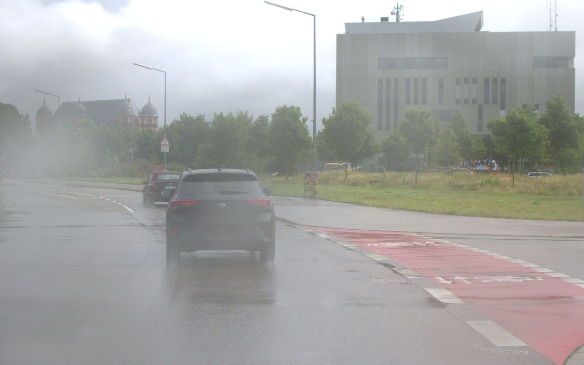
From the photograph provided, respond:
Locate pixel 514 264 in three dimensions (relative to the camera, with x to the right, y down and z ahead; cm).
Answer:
(352, 134, 1633)

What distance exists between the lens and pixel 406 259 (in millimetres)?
17459

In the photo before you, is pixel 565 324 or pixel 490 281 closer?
pixel 565 324

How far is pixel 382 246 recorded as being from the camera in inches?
820

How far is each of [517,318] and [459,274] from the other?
4694 mm

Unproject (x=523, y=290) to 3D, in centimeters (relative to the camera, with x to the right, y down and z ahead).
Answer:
(289, 137, 1289)

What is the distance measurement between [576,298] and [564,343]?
352 cm

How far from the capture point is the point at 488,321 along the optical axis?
10.5m

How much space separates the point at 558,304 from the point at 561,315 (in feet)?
2.69

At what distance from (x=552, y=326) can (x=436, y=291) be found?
8.99 ft

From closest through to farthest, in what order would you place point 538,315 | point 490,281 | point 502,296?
1. point 538,315
2. point 502,296
3. point 490,281

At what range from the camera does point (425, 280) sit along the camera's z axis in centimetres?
1442

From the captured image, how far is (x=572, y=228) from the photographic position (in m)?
25.6

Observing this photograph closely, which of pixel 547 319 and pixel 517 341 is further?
pixel 547 319

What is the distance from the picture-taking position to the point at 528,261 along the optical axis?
55.1 feet

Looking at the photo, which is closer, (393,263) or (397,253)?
(393,263)

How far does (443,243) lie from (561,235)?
3.59m

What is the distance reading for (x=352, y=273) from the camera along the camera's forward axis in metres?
15.6

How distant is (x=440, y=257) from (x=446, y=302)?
19.7 feet

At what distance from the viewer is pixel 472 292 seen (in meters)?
12.9

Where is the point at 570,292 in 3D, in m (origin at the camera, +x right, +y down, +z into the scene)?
(3.46, 1.39, 12.84)

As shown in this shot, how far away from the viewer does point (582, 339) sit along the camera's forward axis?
9.09m

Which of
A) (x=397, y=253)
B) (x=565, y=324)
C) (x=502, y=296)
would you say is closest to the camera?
(x=565, y=324)
